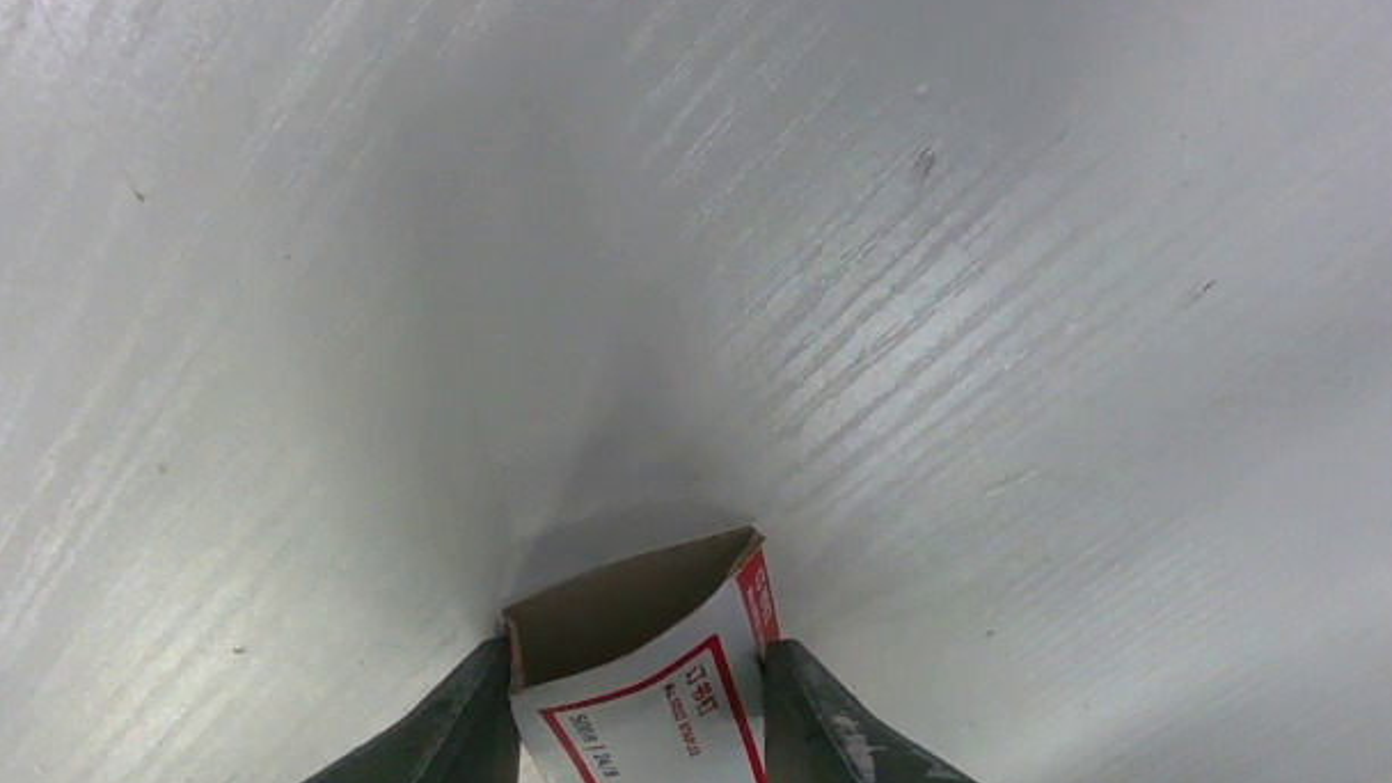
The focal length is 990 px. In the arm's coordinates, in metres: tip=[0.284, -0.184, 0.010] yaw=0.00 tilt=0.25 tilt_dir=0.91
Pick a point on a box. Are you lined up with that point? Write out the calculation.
Box: pixel (642, 637)
Spot straight below the gripper: (641, 662)
Gap right in the image: about -0.001 m
Gap up in the image: about 0.009 m
Image right, in the arm's axes = (cos(yaw), sin(yaw)) = (cos(0.00), sin(0.00)) = (1.000, 0.000)
Image up, in the arm's axes = (-sin(yaw), cos(yaw)) = (0.000, 1.000)
Move = gap right * image right + gap up * image up = -0.001 * (1.000, 0.000) + 0.009 * (0.000, 1.000) = (-0.001, 0.009) m
New position = tip + move = (0.284, -0.184) + (-0.001, 0.009) = (0.283, -0.175) m
Length of the move = sqrt((-0.001)^2 + 0.009^2) = 0.009 m
Lined up (within 0.02 m)? 0.009 < 0.02, so yes
